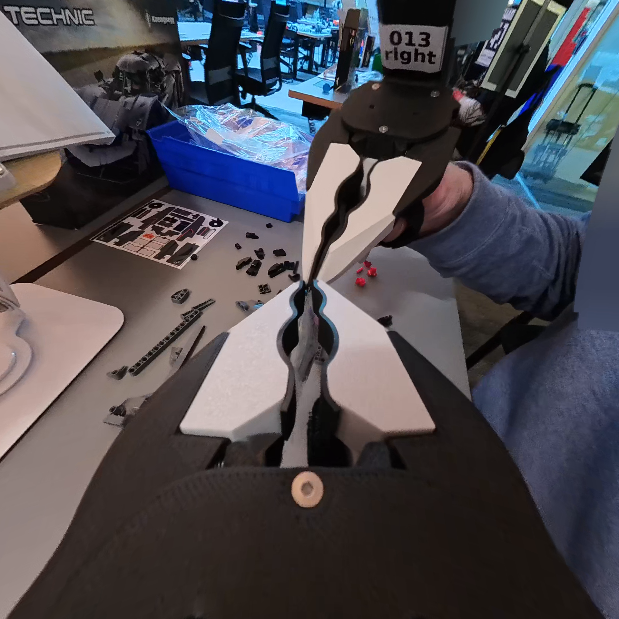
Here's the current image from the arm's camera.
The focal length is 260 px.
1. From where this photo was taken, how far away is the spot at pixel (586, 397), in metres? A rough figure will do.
around 0.21m
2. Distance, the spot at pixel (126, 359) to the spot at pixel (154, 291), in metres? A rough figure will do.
around 0.10m
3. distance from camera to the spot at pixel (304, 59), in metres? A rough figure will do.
around 4.80m
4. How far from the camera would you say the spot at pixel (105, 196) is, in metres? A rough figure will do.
around 0.45m
